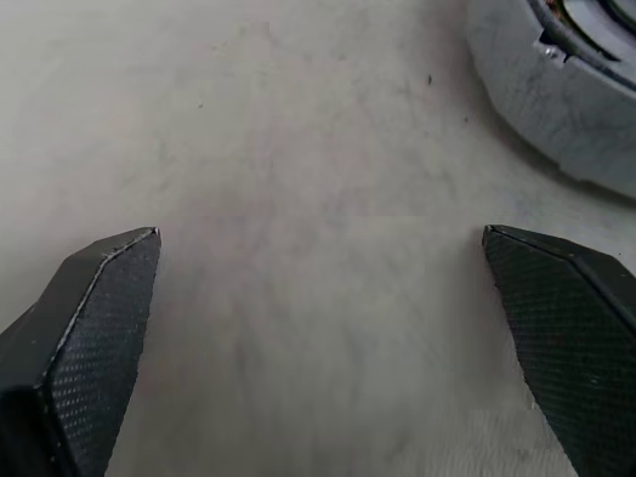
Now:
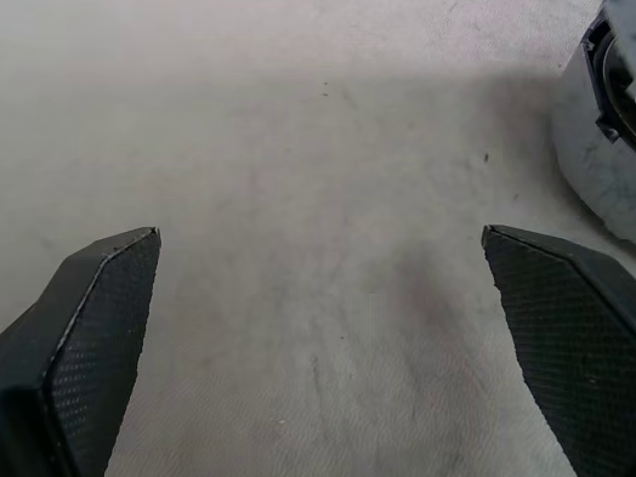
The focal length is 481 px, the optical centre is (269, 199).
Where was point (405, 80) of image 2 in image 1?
[333, 3]
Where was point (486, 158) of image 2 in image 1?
[428, 81]
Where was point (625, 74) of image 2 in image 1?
moved
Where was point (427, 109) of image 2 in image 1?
[359, 34]
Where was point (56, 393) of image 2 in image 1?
on the gripper
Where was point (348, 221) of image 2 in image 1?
[274, 175]
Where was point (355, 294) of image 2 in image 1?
[283, 257]
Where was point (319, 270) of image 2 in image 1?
[243, 235]
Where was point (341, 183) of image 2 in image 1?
[264, 133]
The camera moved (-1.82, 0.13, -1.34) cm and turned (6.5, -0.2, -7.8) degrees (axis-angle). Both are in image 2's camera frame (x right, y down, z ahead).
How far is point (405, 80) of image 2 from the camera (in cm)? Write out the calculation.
In image 1: (333, 3)
Lens distortion: small
Corrected for the turn = (333, 3) rotated by (-6.5, 0.2, 7.8) degrees = (354, 74)
Disparity in x = 354 - 405 = -51 px
Pixels from centre = 354 - 269 = 85 px
Depth = (focal length * move right - pixels from centre * move ahead) / disparity = (481 * (-1.82) - 85 * (-1.34)) / (-51) = (-875.42 - (-113.9)) / (-51) = -761.52 / (-51) = 14.9 cm
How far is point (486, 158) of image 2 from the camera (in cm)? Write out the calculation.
In image 1: (428, 81)
Lens distortion: small
Corrected for the turn = (428, 81) rotated by (-6.5, 0.2, 7.8) degrees = (438, 159)
Disparity in x = 438 - 486 = -48 px
Pixels from centre = 438 - 269 = 169 px
Depth = (focal length * move right - pixels from centre * move ahead) / disparity = (481 * (-1.82) - 169 * (-1.34)) / (-48) = (-875.42 - (-226.46)) / (-48) = -648.96 / (-48) = 13.5 cm
